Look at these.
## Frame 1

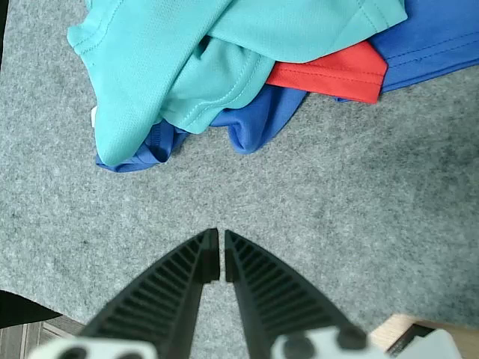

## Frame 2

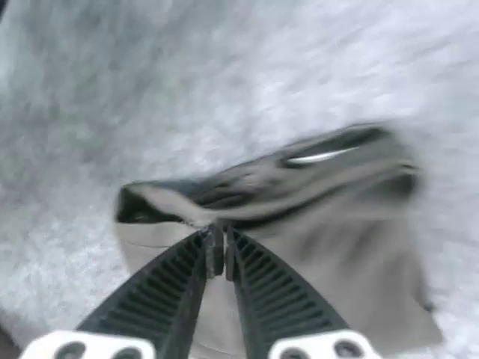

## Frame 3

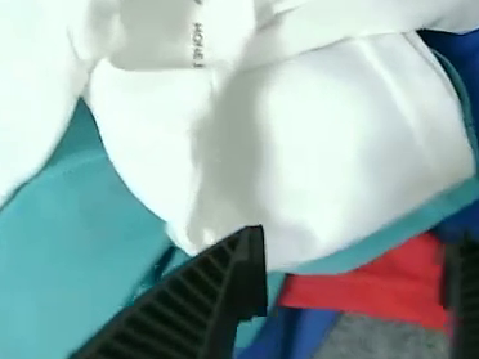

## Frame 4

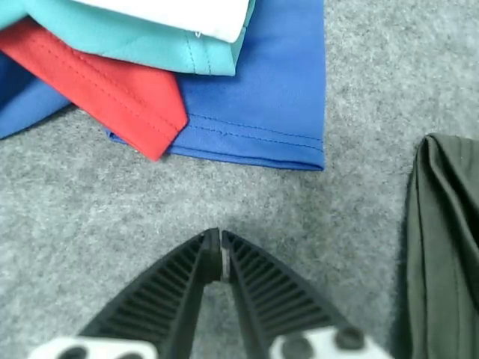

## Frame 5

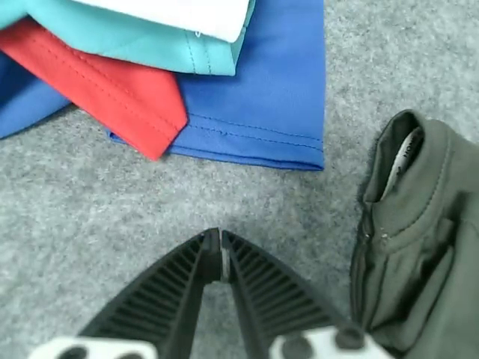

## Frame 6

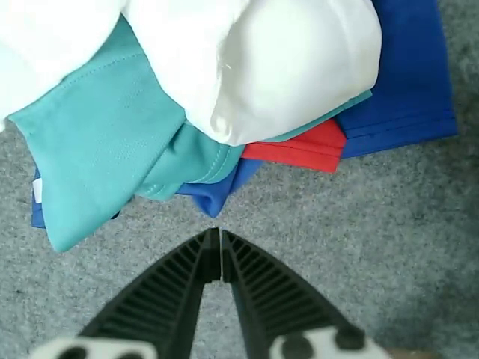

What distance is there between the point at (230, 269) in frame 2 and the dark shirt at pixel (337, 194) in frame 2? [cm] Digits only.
8
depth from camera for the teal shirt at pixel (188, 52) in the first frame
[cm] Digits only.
19
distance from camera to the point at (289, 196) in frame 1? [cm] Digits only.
24
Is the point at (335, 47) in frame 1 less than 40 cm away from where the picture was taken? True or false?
True.
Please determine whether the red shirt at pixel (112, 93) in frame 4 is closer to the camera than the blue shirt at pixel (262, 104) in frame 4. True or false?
True.
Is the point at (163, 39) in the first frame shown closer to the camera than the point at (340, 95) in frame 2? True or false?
False.
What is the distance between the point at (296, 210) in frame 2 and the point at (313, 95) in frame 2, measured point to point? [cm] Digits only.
6
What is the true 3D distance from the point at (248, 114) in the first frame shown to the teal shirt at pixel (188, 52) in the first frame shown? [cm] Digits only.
5
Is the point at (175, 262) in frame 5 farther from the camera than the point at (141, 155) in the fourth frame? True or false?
False.
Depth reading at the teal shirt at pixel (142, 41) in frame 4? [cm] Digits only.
13
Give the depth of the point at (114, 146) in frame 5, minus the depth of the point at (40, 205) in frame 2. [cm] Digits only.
-4
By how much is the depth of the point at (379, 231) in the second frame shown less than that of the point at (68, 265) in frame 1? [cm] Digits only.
15
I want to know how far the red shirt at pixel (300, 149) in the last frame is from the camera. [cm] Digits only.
22
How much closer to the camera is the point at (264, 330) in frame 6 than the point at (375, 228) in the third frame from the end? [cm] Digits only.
9
